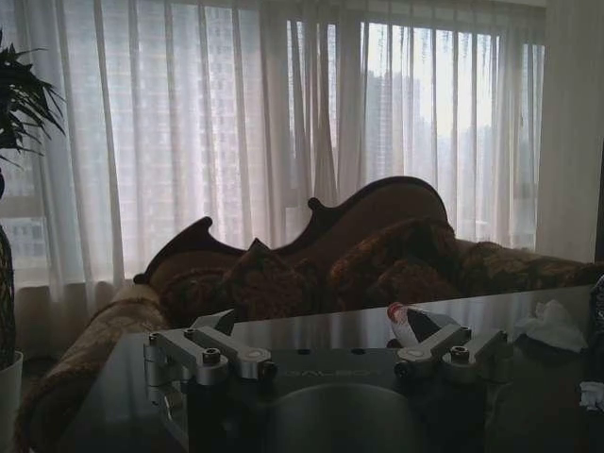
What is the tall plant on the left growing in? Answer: It is in a white pot.
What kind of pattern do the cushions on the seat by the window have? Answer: They have an ornate, floral-looking pattern.
The spot at pixel (x=524, y=213) is how far from the camera, in m? Digits only. Answer: 2.99
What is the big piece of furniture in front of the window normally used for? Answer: It is a sofa, normally used for sitting or lounging on.
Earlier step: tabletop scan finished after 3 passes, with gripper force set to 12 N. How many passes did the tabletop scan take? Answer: 3 passes
